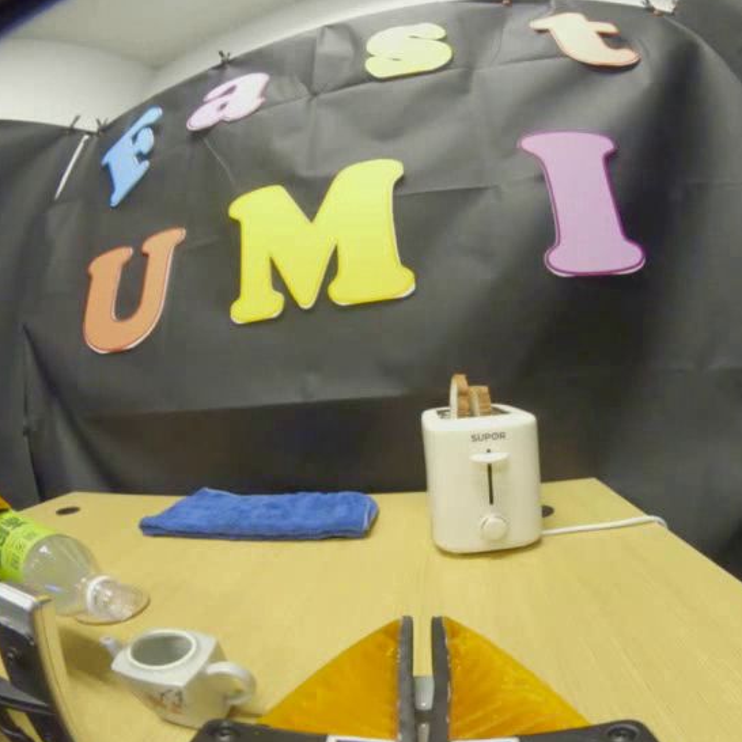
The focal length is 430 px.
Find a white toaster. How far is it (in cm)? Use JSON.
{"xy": [483, 449], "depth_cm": 44.4}
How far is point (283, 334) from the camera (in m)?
0.719
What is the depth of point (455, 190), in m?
0.633
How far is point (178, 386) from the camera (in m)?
0.748
